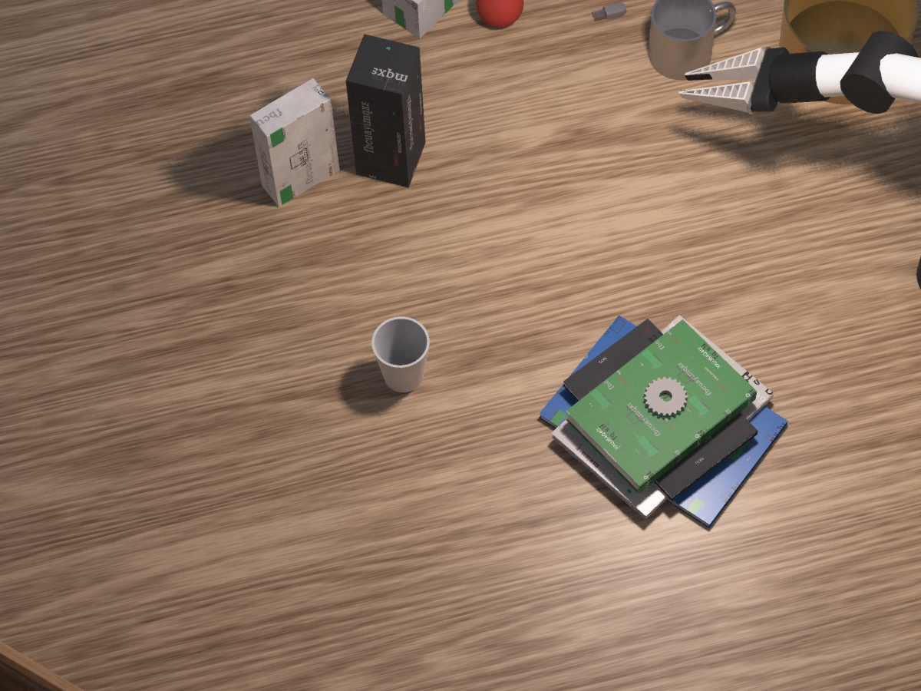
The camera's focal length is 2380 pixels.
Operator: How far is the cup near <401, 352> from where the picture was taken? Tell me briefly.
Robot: 2.90 m, roughly.
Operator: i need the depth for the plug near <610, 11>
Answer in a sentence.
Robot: It's about 3.13 m away.
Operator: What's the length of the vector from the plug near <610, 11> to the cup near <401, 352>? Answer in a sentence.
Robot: The distance is about 0.57 m.
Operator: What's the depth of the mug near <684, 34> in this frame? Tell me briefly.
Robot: Estimated at 3.13 m.
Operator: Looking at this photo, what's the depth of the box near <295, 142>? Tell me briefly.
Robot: Around 2.92 m.
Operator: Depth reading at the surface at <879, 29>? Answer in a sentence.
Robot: The surface at <879, 29> sits about 3.12 m away.
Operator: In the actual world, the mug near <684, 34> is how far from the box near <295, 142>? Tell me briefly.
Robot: Looks like 0.56 m.
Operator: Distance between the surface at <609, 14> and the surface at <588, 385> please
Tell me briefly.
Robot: Around 0.56 m.
